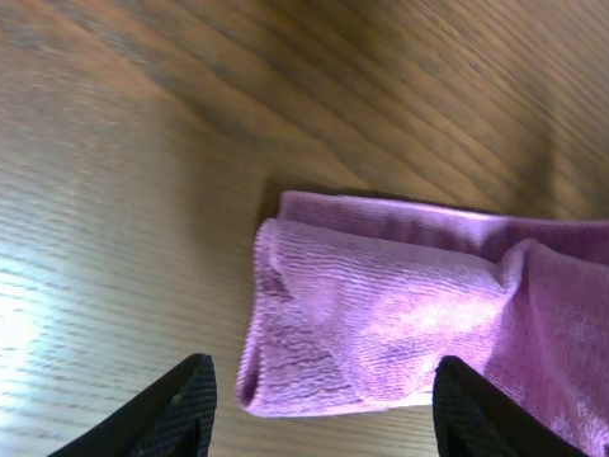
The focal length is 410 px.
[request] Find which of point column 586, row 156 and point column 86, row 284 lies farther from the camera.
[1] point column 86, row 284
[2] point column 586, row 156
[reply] 2
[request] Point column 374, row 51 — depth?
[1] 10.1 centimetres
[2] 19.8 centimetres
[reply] 2
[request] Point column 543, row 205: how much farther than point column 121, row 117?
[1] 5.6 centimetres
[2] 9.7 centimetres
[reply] 2
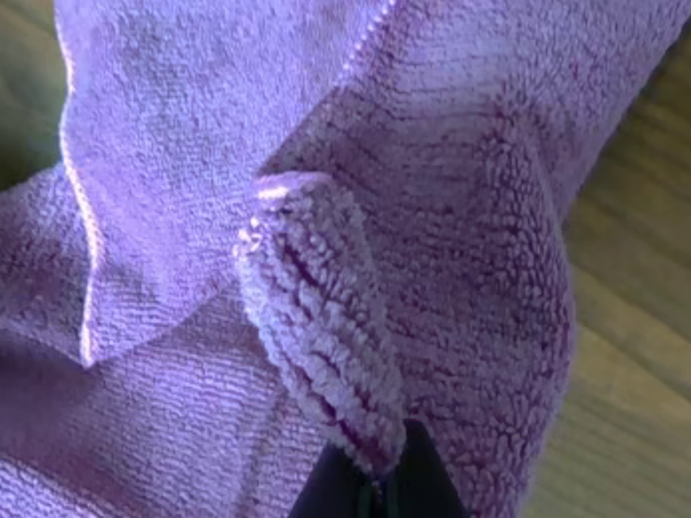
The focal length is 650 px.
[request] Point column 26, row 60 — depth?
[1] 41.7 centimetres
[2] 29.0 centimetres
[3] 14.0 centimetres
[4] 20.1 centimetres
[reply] 4
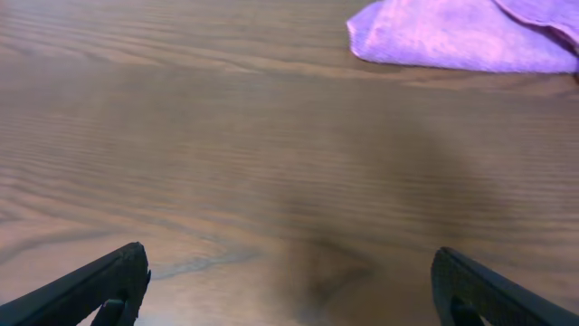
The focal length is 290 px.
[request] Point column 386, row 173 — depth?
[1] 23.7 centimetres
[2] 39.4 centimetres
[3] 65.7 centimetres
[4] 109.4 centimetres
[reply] 1
